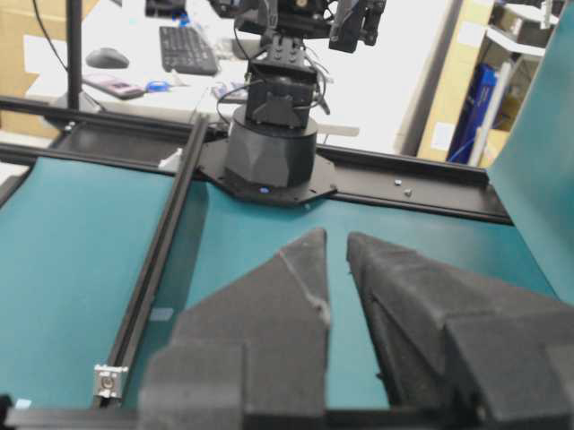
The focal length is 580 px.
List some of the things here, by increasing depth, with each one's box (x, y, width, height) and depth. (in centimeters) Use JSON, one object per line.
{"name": "smartphone", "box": [83, 73, 62, 26], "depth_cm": 113.6}
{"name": "black computer mouse", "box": [86, 47, 43, 22], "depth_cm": 125.4}
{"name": "black keyboard", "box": [160, 27, 58, 48], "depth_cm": 142.3}
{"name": "cardboard box", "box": [418, 0, 75, 161], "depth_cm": 241.5}
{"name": "blue box", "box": [447, 64, 50, 100], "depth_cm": 267.7}

